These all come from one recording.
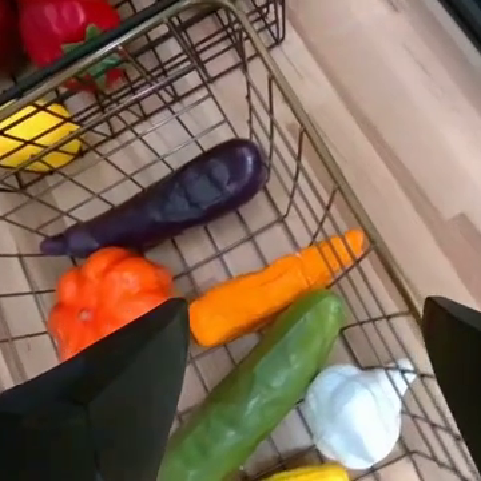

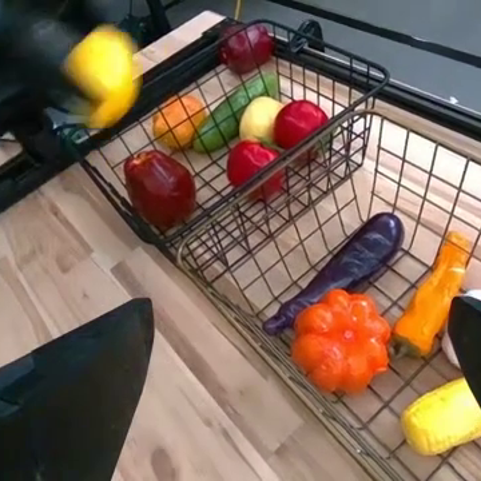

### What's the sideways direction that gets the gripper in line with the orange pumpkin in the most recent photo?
right

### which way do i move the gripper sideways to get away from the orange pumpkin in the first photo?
right

